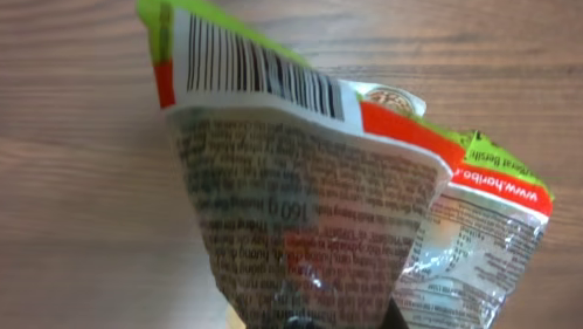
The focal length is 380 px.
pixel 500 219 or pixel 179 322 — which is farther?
pixel 179 322

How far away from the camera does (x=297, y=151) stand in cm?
7.9

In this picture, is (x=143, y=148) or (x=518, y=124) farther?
(x=518, y=124)

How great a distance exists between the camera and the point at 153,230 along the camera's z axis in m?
0.29

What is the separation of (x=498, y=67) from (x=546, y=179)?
114mm

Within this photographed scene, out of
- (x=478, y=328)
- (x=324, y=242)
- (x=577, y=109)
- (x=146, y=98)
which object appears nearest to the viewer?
(x=324, y=242)

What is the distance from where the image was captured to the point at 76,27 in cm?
25.9

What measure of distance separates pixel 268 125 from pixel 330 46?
22.1 centimetres

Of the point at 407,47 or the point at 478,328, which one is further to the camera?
the point at 407,47

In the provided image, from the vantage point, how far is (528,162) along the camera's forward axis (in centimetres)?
32.0

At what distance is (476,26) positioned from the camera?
0.956 ft

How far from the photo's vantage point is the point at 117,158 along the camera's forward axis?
0.911 ft

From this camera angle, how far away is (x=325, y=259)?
74 mm

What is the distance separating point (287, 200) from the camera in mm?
75

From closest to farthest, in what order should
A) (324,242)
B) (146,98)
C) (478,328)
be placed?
(324,242) < (478,328) < (146,98)

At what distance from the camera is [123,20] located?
26.1cm

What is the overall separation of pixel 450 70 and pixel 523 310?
245mm

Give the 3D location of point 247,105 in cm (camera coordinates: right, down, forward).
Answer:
(-0.9, -1.2, 7.8)

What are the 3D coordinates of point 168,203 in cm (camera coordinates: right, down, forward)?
(-9.0, 2.9, 28.8)

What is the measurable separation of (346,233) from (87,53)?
0.25m

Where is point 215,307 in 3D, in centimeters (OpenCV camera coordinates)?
(-6.0, 11.4, 30.8)

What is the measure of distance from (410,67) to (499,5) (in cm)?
8.9

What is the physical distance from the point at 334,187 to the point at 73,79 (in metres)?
0.25
